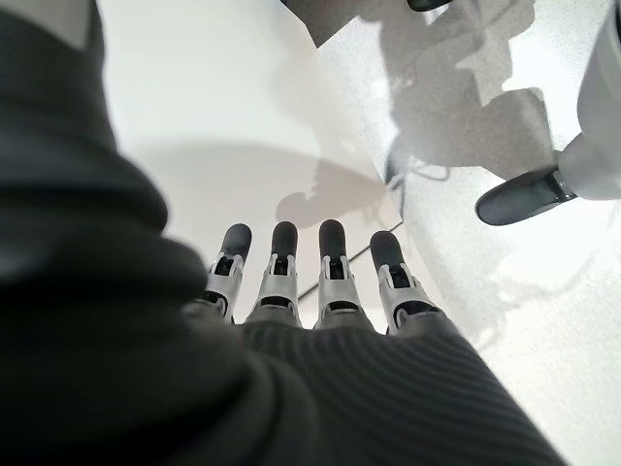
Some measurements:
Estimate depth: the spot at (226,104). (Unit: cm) The camera is 22.3 centimetres from the spot at (226,104).
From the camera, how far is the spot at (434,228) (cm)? Its depth is about 53.5 centimetres.
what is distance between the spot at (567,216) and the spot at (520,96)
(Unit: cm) About 19.8 centimetres apart.
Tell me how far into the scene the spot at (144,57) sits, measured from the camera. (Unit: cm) Roughly 17.4 centimetres from the viewpoint.
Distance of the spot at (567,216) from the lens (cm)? Around 43.6 centimetres.
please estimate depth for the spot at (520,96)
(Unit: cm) It's about 44.5 centimetres away.
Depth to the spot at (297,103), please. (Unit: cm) 33.7 centimetres, roughly.
